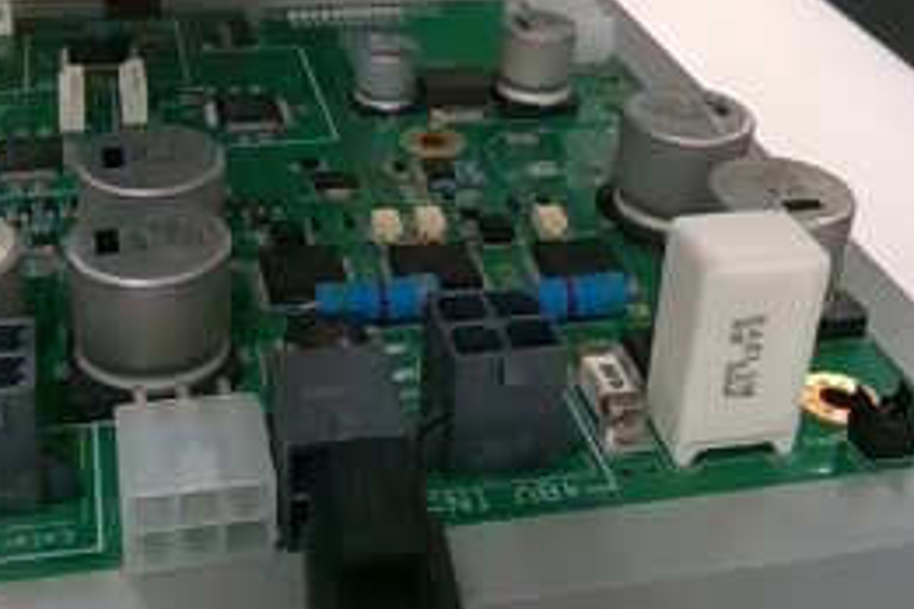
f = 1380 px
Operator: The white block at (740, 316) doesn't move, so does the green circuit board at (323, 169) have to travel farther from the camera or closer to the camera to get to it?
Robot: closer
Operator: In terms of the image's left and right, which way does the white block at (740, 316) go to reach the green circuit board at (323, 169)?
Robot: left
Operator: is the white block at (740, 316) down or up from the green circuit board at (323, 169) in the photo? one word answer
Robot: down
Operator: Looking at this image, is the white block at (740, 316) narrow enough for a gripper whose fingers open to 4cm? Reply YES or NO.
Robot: YES
